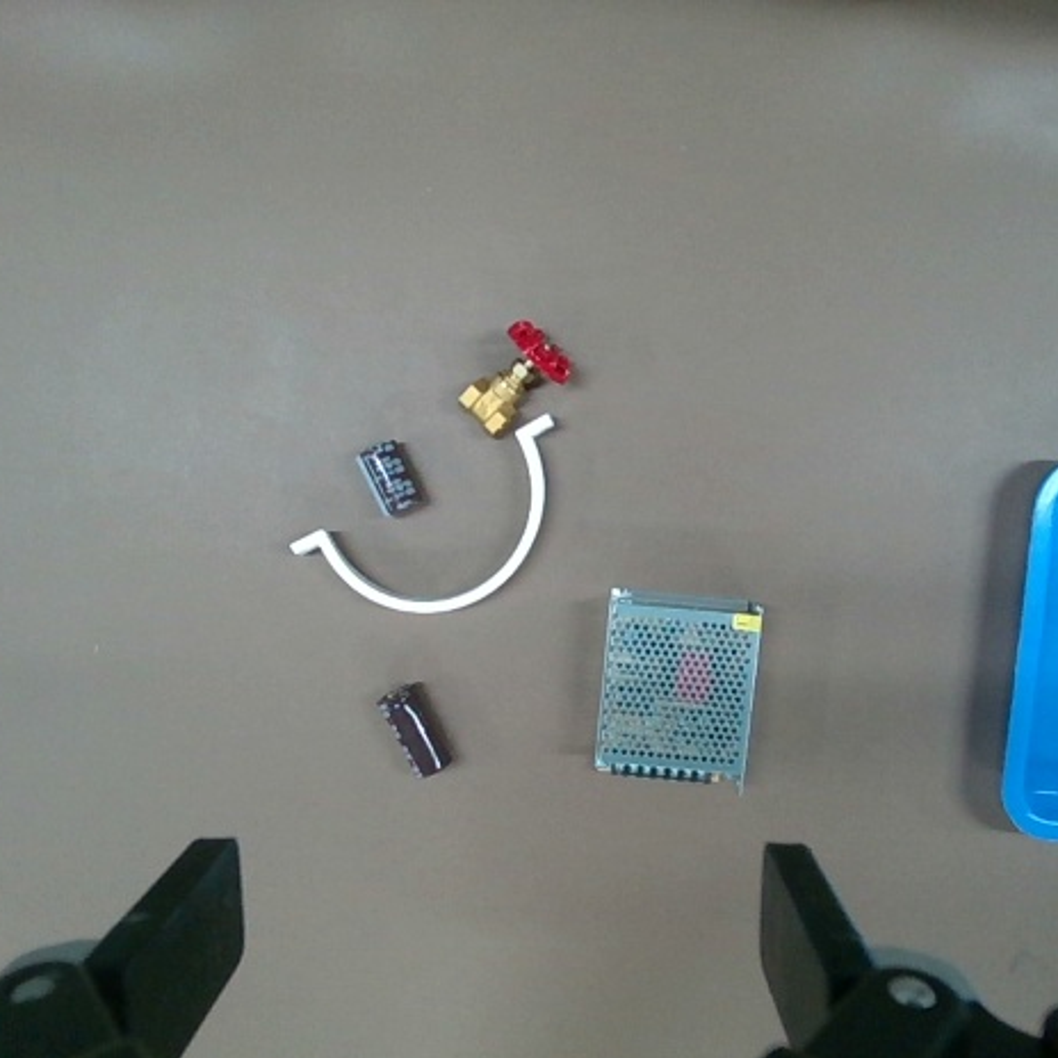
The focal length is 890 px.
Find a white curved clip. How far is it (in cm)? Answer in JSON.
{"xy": [318, 541], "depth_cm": 60.4}
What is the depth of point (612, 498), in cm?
62.0
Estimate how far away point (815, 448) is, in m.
0.615
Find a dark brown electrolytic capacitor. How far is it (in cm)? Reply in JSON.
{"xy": [404, 705], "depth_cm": 61.0}
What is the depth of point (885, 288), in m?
0.605
